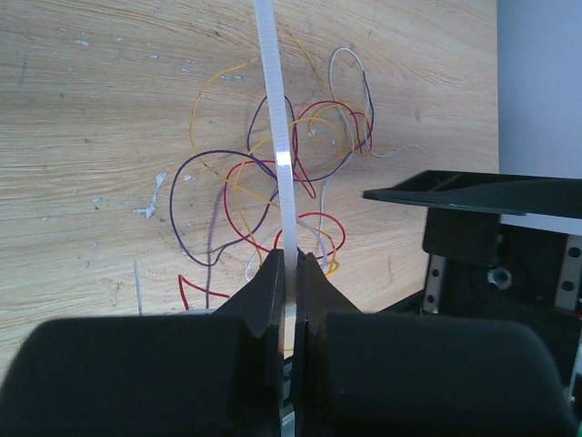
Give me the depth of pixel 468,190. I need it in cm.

20.3 cm

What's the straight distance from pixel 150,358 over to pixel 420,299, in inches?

23.5 in

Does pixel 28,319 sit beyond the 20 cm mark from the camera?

Yep

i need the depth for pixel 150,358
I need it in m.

0.032 m

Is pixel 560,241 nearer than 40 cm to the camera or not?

Yep

